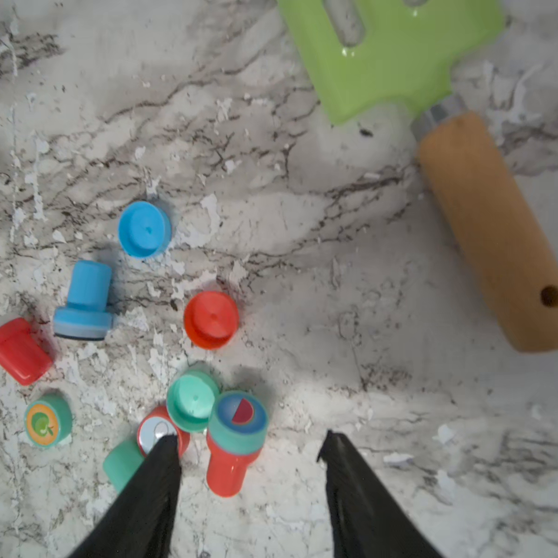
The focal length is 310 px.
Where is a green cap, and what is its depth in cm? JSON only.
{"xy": [193, 392], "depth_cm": 15.7}
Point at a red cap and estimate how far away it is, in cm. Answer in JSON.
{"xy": [212, 312], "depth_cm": 15.5}
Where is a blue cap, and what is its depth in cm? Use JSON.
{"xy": [144, 223], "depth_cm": 16.2}
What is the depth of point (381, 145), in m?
0.135
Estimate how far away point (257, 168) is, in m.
0.148
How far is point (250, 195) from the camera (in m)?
0.149
